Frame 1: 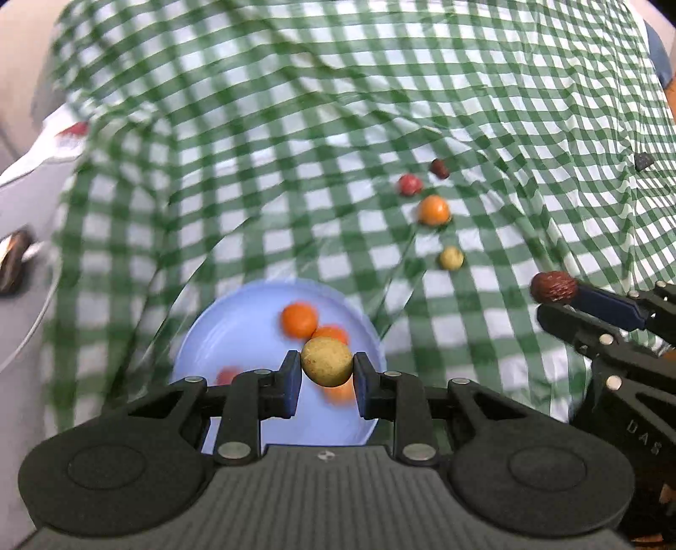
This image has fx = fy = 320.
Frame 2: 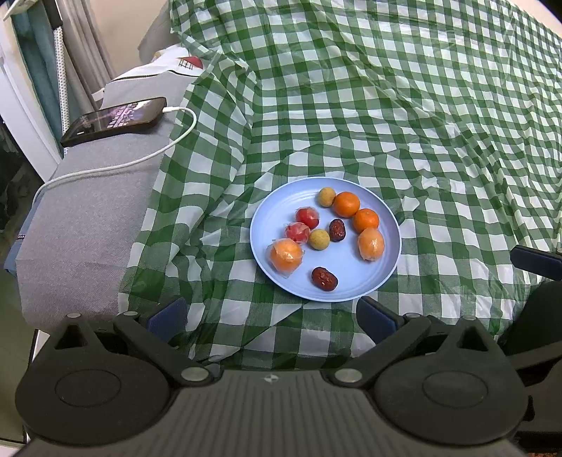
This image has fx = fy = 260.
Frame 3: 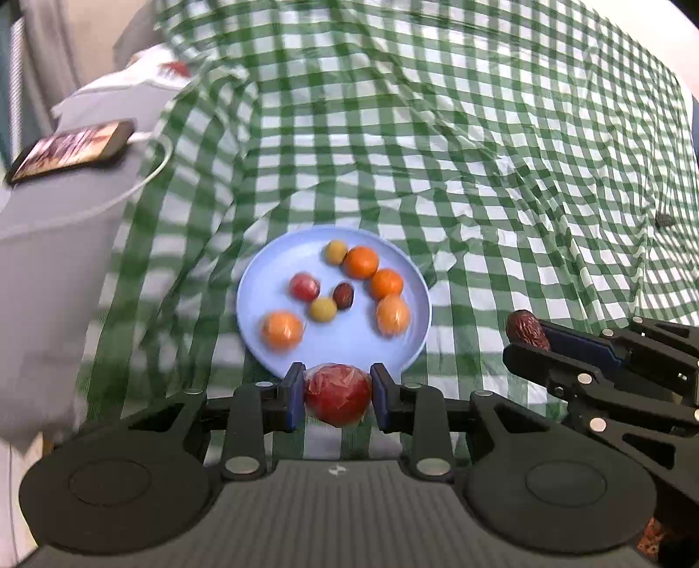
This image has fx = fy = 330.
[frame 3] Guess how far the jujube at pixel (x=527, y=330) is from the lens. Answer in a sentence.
Its depth is about 14.9 cm.
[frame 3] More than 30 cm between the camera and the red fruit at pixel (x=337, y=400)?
no
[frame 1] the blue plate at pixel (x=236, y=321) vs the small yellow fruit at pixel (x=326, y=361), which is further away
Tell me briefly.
Looks like the blue plate.
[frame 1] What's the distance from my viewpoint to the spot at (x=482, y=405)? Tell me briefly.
Maybe 8.2 cm.
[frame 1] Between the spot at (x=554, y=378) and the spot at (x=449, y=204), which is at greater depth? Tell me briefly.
the spot at (x=449, y=204)
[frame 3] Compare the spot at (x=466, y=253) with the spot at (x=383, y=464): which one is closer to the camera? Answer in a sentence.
The spot at (x=383, y=464) is in front.
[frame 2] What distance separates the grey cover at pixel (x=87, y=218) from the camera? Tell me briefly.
Estimated at 20.8 cm.
